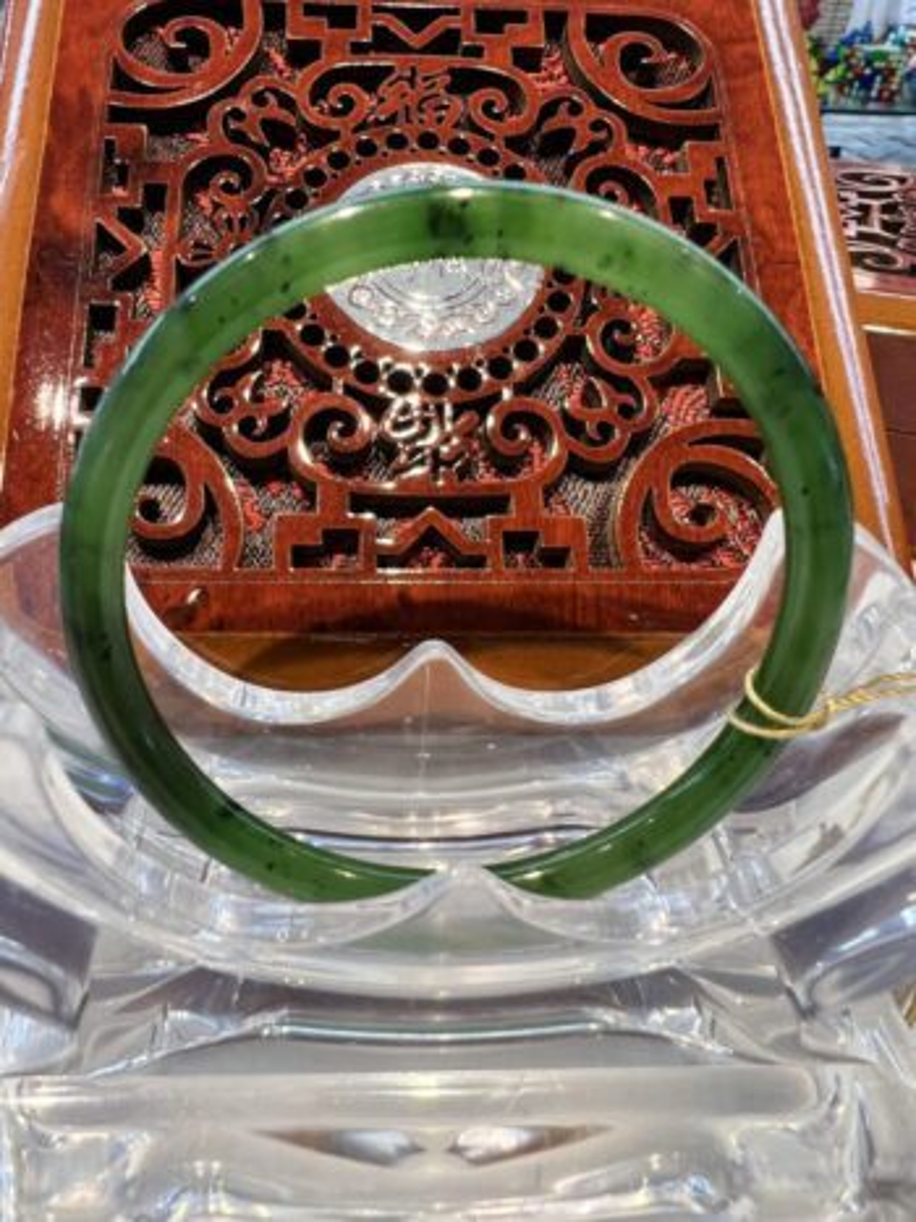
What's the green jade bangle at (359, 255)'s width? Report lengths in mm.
roughly 73 mm

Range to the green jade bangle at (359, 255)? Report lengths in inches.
roughly 7.3 in

